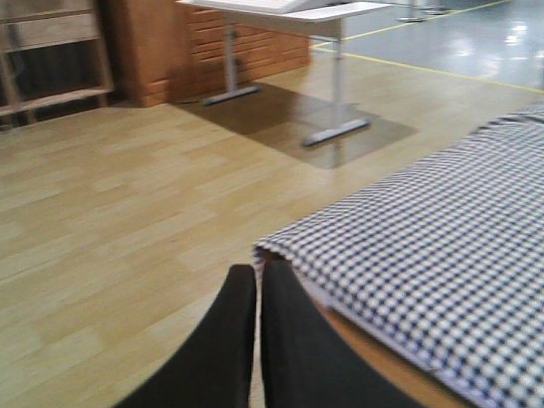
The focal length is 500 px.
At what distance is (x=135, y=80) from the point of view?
3235 millimetres

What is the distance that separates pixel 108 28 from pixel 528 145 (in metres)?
2.785

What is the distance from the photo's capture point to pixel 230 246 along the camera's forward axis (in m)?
1.831

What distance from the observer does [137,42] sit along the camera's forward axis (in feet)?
10.101

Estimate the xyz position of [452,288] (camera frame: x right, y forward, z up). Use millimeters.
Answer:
(294, 836, -138)

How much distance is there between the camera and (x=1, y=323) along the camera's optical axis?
1.512m

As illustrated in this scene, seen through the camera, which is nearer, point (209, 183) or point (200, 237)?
point (200, 237)

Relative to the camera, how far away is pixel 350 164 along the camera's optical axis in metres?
2.429

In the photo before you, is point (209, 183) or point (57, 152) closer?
point (209, 183)

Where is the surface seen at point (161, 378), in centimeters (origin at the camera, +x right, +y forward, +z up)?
(-1.6, 7.2, -2.4)

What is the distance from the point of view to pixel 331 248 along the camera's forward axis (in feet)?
3.121

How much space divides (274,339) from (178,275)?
1.642 m

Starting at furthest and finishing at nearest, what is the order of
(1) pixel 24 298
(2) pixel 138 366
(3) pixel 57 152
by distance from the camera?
(3) pixel 57 152 → (1) pixel 24 298 → (2) pixel 138 366

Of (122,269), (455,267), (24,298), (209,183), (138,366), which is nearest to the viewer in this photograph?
(455,267)

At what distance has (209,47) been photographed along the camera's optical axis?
3.463m

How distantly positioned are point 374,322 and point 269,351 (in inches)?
30.46

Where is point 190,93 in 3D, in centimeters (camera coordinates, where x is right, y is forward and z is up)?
(-57.9, 349.2, 78.3)

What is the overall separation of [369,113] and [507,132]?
5.575 feet

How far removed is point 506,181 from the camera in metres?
1.152

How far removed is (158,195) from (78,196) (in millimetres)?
356

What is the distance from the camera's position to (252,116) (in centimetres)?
309.4

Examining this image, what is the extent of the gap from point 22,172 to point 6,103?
86.0cm
